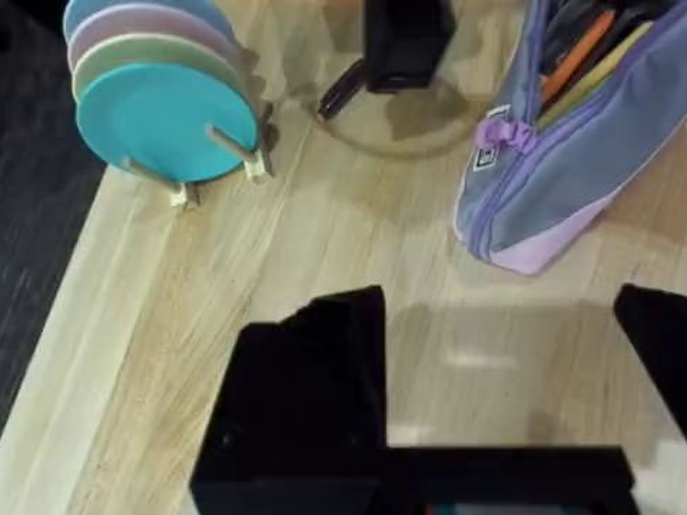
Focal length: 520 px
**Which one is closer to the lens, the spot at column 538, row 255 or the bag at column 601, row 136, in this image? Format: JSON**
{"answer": "bag at column 601, row 136"}

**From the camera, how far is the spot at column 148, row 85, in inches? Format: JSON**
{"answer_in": 13.3}

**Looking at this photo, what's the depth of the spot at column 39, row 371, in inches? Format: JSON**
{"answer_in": 17.7}

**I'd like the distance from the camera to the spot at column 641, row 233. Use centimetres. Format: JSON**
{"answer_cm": 31.7}

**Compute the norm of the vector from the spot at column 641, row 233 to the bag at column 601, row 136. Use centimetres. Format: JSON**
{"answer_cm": 8.8}

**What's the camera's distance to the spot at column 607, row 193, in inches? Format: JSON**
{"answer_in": 11.9}

